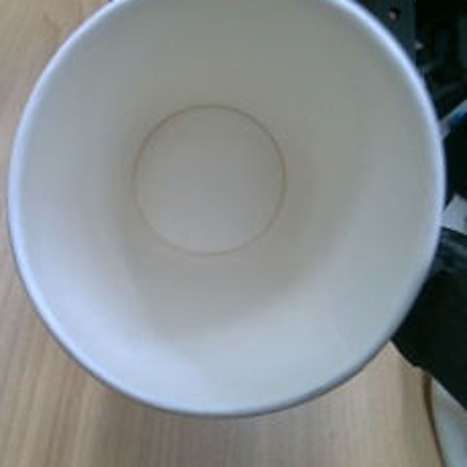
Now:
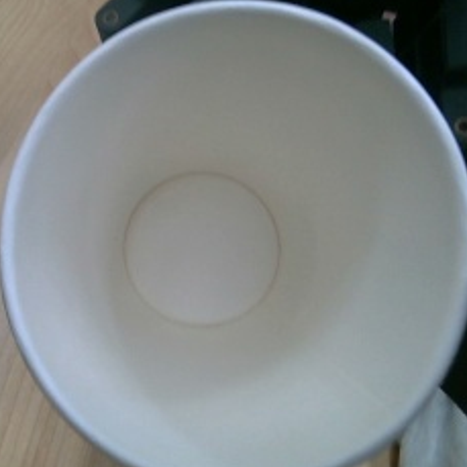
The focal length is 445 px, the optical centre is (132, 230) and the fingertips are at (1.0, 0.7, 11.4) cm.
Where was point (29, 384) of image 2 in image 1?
[55, 336]
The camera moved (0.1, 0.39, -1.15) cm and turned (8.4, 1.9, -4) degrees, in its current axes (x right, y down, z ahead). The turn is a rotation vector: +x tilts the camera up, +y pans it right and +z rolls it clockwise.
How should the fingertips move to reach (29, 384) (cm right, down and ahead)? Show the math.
Same point in image 1: (55, 336)
Lens distortion: small
Without the rotation = (55, 336) rotated by (-8.4, -1.9, 4) degrees = (26, 402)
Shift in y = 402 - 384 = 18 px
Pixels from centre = 402 - 230 = 172 px
Depth = (focal length * move down - pixels from centre * move ahead) / shift = (445 * 0.39 - 172 * (-1.15)) / 18 = (173.55 - (-197.8)) / 18 = 371.35 / 18 = 20.6 cm
Right of the camera = (x - centre x) * depth / focal length = (29 - 132) * 20.6 / 445 = -4.8 cm
Down from the camera = (y - centre y) * depth / focal length = (384 - 230) * 20.6 / 445 = 7.1 cm
From the fingertips = (right, down, depth) - fingertips = (-4.8, 7.1, 20.6) - (1.0, 0.7, 11.4) = (-5.8, 6.4, 9.2) cm
Would the fingertips close on that exact spot? no
